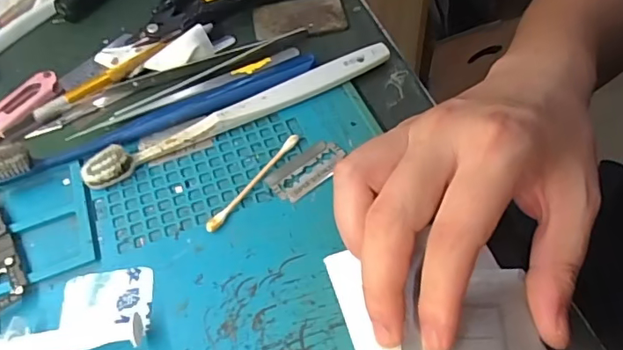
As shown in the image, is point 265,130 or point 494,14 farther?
point 494,14

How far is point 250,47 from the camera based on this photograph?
32.1 cm

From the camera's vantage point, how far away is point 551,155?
0.687 feet

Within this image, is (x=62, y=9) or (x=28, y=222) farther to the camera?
(x=62, y=9)

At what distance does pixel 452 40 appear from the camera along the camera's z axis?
1.062 m

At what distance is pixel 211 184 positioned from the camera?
0.273 m

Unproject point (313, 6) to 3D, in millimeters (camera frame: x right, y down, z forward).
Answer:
(1, -113, 348)

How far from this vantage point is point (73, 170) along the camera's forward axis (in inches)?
10.98

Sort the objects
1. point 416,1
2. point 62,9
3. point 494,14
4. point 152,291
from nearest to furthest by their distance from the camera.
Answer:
point 152,291 → point 62,9 → point 416,1 → point 494,14

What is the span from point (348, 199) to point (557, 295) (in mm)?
91

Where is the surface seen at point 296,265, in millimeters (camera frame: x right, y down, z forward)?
(-7, 42, 243)

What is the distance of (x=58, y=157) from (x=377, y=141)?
0.171 metres

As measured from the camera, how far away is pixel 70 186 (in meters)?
0.277

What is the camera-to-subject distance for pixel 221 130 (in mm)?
288

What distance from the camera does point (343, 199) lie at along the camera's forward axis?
0.217 meters

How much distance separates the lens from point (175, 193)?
272 millimetres

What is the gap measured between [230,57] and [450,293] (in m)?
0.197

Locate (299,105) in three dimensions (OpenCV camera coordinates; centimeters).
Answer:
(-0.7, -4.0, 29.8)

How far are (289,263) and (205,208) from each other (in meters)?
0.055

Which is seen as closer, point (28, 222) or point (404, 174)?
point (404, 174)

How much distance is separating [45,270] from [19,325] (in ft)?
0.105

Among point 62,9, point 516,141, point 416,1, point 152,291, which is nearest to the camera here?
point 516,141

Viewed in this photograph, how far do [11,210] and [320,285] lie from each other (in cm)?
16.6
